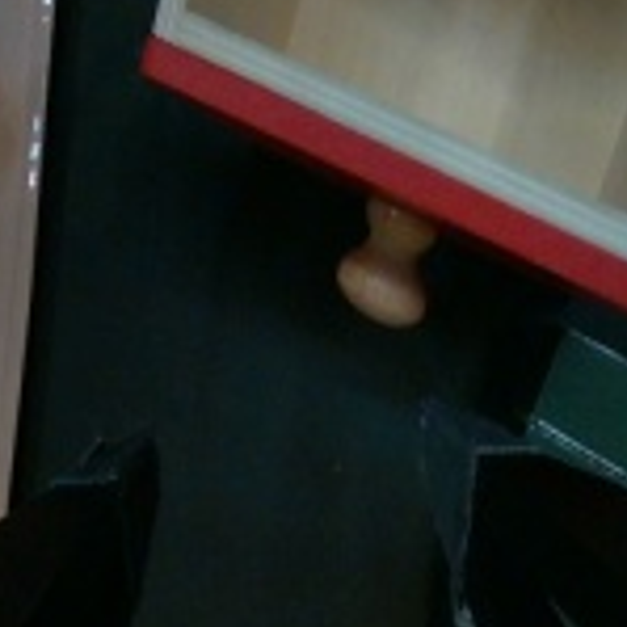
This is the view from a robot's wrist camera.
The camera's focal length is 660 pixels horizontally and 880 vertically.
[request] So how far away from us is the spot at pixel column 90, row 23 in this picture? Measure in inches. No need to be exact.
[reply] 8 in.
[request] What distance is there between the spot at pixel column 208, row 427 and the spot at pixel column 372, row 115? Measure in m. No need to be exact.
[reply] 0.12 m.
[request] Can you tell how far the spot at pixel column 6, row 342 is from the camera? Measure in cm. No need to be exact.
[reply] 21 cm.
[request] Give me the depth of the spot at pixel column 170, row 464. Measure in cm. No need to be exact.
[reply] 21 cm.
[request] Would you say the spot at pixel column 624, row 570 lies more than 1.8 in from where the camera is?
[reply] Yes.
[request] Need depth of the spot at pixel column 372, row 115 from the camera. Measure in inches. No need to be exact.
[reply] 4 in.
